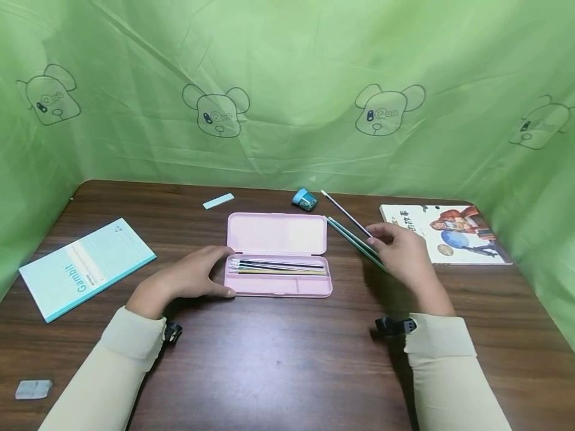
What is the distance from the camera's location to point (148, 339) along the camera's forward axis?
34.8cm

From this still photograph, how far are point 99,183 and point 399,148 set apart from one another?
2.336 ft

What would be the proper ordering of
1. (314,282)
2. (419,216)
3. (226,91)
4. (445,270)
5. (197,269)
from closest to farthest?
(197,269) → (226,91) → (314,282) → (445,270) → (419,216)

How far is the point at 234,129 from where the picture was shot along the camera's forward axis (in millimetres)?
542

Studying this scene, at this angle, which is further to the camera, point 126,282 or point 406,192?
point 406,192

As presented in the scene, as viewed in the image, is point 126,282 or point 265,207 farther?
point 265,207

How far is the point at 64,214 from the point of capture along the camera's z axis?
0.574 meters

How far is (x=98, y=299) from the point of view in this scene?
46.5cm

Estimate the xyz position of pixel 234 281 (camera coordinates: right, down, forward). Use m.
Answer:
(-0.099, 0.137, 0.515)

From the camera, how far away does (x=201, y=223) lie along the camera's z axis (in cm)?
59.6

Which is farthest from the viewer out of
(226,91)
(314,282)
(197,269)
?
(314,282)

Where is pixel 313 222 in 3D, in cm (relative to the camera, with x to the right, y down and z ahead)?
(5.2, 1.5, 57.9)

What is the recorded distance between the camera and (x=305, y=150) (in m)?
0.608

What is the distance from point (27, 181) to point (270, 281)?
470 millimetres

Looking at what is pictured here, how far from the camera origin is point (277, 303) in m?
0.508

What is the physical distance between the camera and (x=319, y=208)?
683mm

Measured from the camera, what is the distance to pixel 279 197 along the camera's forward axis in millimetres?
697

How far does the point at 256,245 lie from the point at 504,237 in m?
0.554

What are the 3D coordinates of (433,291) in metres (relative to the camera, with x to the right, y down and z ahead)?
(0.212, 0.123, 0.440)

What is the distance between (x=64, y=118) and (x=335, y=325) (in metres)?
0.680

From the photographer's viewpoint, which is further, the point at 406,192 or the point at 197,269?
the point at 406,192

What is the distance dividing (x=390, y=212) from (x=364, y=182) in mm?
98

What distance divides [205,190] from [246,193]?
104 millimetres
